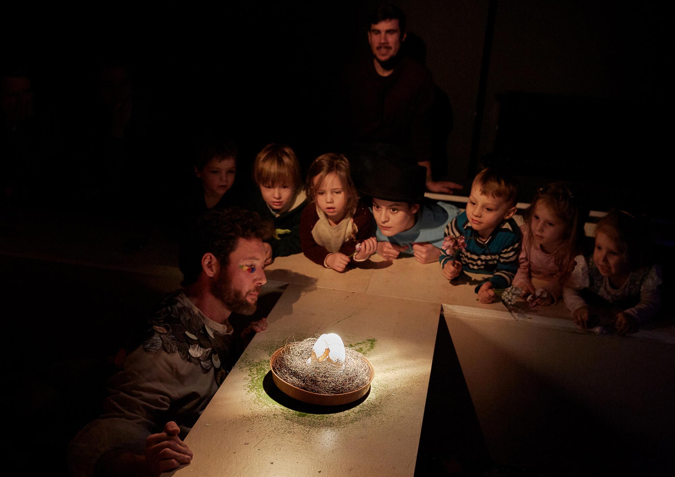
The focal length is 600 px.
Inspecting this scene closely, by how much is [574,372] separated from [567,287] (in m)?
0.45

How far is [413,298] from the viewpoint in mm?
3211

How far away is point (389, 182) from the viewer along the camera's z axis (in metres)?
3.34

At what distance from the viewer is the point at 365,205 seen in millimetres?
3598

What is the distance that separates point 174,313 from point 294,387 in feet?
2.09

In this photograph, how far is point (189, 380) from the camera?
2.44 meters

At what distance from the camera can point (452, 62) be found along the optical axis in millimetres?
4812

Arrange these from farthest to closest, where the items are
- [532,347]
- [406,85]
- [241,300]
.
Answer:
[406,85], [532,347], [241,300]

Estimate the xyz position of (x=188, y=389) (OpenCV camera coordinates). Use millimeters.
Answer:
(-604, 611, 2434)

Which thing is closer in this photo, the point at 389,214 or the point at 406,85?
the point at 389,214

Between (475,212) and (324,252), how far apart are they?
2.94 ft

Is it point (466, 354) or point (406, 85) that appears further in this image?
point (406, 85)

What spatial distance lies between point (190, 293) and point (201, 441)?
2.43 feet

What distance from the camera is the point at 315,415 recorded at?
2.21 m

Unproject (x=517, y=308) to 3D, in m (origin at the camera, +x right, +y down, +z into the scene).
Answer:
(0.97, 0.37, 3.21)

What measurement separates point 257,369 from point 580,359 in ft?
5.72

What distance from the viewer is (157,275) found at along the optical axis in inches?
132

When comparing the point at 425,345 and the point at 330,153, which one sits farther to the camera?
the point at 330,153

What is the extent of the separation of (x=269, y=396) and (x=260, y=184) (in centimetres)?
147

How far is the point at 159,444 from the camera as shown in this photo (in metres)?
1.96

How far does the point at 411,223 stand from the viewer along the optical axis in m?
3.58

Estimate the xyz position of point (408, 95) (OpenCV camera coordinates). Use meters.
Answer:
(0.50, -1.00, 4.21)

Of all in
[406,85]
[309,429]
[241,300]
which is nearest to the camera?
[309,429]
